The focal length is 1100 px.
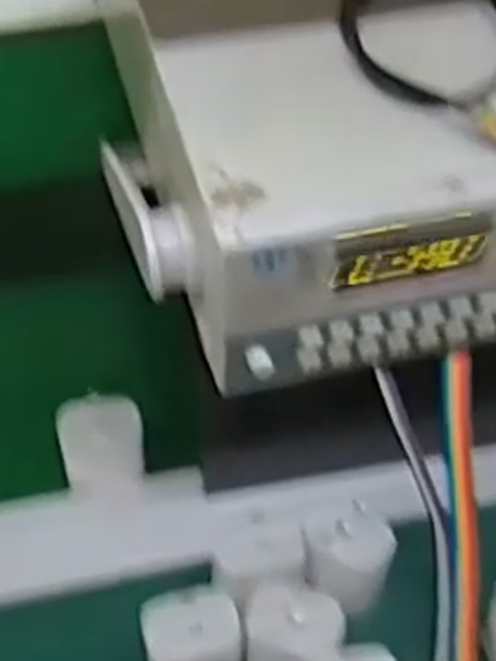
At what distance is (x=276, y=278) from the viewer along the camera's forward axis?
41.6 centimetres

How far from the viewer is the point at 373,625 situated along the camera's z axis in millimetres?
525

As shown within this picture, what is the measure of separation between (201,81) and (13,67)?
0.33m

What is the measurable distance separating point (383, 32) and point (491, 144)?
0.09 m

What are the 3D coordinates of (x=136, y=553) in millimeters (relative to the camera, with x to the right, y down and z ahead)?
(-55, 111, 546)

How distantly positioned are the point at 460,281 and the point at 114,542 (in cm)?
22.4

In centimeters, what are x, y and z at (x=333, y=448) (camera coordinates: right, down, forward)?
(4.5, 6.3, 58.5)

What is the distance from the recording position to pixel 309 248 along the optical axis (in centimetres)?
41.1

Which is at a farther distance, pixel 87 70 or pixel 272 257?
pixel 87 70

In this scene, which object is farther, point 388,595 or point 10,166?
point 10,166

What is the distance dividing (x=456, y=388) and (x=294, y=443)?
12.7 cm

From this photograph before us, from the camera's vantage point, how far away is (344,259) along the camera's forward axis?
41.9 centimetres

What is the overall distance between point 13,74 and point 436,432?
0.41 metres

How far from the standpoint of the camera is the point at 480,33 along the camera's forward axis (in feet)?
1.52

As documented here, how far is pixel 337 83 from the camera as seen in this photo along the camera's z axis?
1.464 feet

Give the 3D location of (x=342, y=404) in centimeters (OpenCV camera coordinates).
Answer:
(5.0, 3.9, 58.2)

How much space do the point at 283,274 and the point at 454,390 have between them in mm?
118

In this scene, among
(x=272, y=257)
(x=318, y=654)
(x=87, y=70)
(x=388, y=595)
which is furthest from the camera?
(x=87, y=70)

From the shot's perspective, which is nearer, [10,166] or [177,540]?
[177,540]

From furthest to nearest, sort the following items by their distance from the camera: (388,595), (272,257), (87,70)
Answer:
(87,70), (388,595), (272,257)

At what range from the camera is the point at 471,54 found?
459 mm

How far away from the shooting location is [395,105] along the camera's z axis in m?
0.43

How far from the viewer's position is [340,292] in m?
0.43
